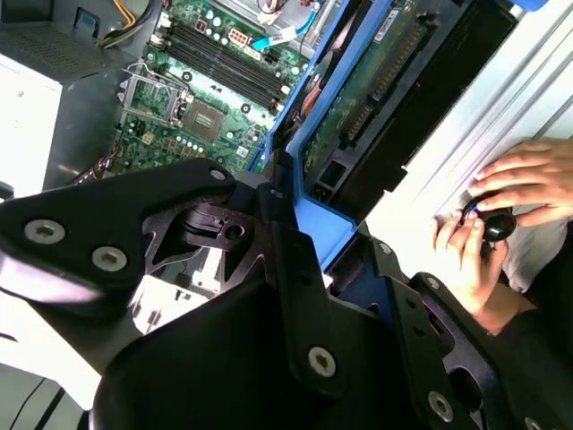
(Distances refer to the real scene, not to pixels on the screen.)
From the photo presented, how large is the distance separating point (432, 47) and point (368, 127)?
31 millimetres

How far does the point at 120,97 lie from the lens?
0.39m

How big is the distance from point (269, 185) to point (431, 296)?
0.07m

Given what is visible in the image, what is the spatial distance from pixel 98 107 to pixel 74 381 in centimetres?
36.0

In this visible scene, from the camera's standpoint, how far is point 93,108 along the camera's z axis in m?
0.35

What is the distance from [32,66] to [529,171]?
1.692 ft

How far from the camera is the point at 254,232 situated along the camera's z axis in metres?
0.12

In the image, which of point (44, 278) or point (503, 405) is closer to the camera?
point (44, 278)

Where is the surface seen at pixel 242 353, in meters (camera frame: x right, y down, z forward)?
(-0.008, 0.027, 0.068)

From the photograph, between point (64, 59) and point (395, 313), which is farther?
point (64, 59)

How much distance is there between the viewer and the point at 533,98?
42.0 centimetres

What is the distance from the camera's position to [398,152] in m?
0.12

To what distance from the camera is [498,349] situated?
100 mm

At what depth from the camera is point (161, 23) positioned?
35.6cm

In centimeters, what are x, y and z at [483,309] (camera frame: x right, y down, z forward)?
(29.1, 14.1, 51.5)

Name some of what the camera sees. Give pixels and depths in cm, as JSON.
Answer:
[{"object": "disk", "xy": [380, 75], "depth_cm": 12.0}]

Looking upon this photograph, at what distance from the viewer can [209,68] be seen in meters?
0.39

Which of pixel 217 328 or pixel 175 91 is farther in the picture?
pixel 175 91
